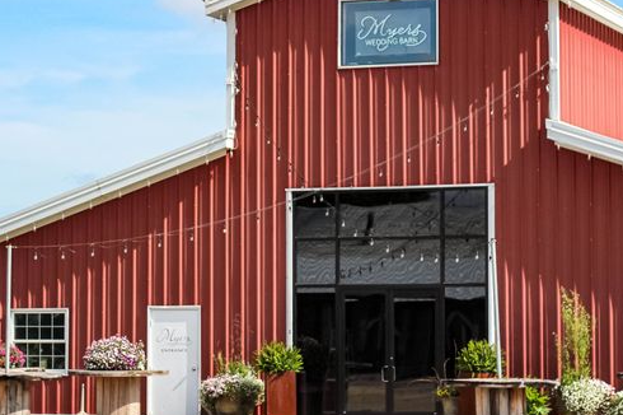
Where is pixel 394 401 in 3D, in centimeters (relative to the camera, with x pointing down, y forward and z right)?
(313, 2697, 134)

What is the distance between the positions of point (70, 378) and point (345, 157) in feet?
19.7

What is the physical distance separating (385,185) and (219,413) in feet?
15.1

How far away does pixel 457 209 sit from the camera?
26.9m

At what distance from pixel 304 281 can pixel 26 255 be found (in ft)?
16.6

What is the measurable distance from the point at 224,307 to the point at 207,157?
2539 millimetres

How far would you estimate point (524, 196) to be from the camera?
2652 cm

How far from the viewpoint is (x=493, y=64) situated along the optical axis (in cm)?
2689

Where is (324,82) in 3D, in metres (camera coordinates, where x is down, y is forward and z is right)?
(-2.09, 27.69, 0.22)

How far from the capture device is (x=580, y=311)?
25.9 meters

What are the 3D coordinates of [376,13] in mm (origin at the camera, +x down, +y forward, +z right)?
(-3202, 27422, 1082)

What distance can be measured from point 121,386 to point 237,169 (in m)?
4.94

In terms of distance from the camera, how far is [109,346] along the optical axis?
2480cm

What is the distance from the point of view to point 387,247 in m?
27.2

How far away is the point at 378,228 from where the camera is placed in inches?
1073

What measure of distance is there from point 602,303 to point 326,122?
214 inches

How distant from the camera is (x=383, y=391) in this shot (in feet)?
88.7

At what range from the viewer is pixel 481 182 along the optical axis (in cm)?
2679
